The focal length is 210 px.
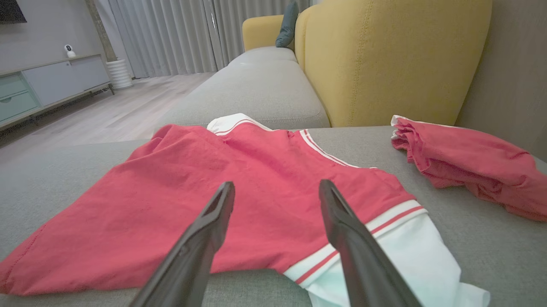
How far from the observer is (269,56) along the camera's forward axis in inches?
64.36

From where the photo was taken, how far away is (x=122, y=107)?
2.140m

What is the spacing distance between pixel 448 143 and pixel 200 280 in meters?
0.294

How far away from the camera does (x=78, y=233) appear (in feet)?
0.719

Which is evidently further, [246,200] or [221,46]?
[221,46]

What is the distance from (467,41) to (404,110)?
182mm

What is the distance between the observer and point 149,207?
234 millimetres

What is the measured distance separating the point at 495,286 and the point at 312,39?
1159 millimetres

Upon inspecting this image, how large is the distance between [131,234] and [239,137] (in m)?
0.199

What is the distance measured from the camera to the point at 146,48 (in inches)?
134.28

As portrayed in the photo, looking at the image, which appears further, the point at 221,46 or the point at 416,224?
the point at 221,46

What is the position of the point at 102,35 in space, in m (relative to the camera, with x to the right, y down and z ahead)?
(-2.279, -1.811, 2.694)

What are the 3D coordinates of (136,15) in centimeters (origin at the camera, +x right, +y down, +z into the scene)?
(-213.3, -241.7, 315.1)

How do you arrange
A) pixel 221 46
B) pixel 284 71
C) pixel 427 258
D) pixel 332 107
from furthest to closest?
1. pixel 221 46
2. pixel 284 71
3. pixel 332 107
4. pixel 427 258

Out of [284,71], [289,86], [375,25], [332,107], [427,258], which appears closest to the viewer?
[427,258]

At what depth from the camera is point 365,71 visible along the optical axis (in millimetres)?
488

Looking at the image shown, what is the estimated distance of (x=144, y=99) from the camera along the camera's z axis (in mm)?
2349

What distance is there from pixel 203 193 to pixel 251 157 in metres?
0.096

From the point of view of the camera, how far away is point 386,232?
0.641 feet

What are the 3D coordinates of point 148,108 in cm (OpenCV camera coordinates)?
(-122.6, -61.2, 203.7)

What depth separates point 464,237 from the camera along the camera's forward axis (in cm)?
19.7

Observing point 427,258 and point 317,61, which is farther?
point 317,61

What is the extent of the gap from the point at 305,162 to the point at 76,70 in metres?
3.091
